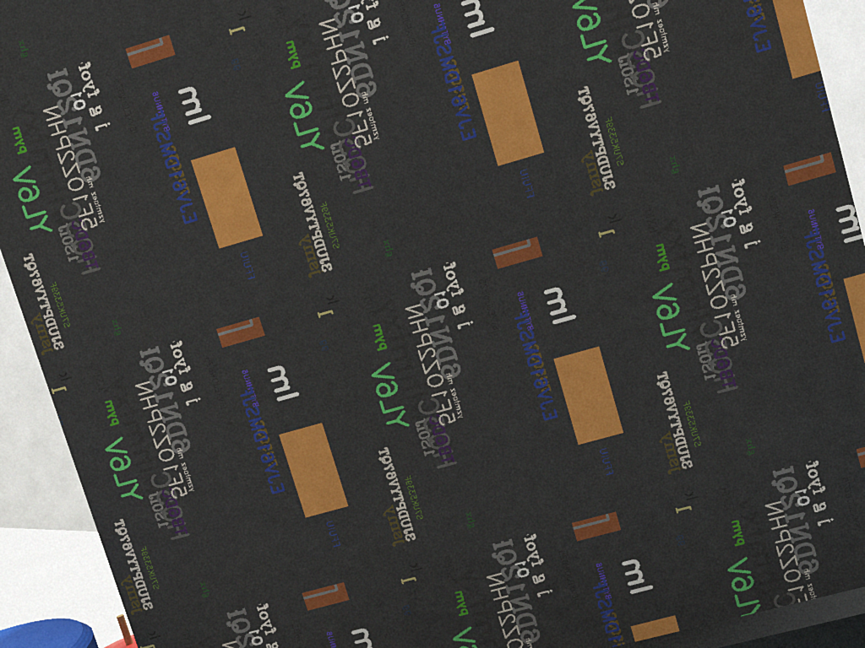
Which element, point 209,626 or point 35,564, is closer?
point 209,626

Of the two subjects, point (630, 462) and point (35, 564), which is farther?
point (35, 564)

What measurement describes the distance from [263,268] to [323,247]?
0.049ft

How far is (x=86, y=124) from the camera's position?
0.980 feet

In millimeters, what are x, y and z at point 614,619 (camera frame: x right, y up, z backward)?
(44, -72, -308)

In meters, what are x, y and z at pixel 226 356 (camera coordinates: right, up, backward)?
(-0.049, -0.008, -0.305)

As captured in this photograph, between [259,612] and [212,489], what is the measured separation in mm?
33

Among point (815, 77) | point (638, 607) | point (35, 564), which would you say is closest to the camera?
point (815, 77)

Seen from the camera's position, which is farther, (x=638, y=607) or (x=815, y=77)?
(x=638, y=607)

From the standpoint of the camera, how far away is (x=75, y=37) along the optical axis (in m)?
0.296

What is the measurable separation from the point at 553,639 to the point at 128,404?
0.118 meters

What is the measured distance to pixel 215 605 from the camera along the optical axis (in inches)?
12.42

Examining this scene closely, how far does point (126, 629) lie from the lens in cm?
42.0

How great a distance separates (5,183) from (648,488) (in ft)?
0.553

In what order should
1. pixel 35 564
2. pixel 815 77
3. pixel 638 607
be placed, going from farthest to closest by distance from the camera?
pixel 35 564
pixel 638 607
pixel 815 77

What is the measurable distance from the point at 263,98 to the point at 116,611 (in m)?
0.516

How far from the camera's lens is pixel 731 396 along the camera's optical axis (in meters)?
0.297

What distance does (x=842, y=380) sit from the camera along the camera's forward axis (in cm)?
29.5

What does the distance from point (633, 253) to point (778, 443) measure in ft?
0.185

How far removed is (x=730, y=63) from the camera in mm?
285

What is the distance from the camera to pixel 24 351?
315.0 cm

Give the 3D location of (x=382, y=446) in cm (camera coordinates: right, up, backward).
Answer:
(-1.2, -2.9, -30.6)

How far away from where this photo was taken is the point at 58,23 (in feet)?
0.969
